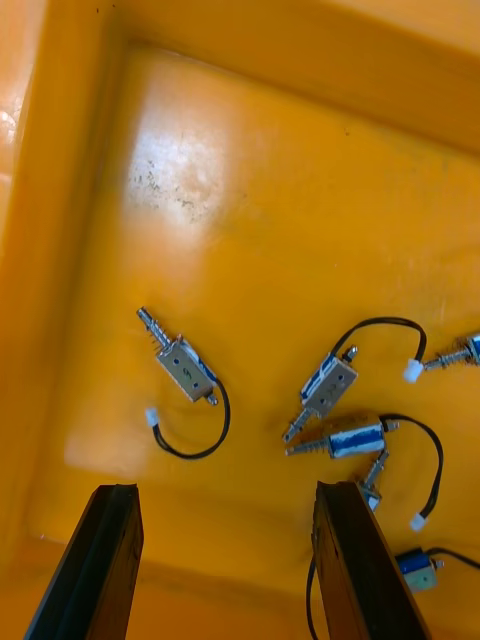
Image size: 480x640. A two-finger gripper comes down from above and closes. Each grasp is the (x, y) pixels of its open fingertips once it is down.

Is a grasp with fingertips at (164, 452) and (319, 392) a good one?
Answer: No

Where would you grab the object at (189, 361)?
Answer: [[182, 310], [199, 464]]

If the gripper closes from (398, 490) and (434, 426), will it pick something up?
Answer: No

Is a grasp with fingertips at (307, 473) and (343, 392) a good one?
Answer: No

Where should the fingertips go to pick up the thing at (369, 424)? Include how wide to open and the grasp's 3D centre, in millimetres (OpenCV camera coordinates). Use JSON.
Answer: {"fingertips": [[346, 405], [406, 516]], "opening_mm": 79, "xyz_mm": [81, 84, 216]}

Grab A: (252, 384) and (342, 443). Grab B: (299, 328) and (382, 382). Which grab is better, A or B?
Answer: B

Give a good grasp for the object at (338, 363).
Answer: [[264, 408], [377, 359]]

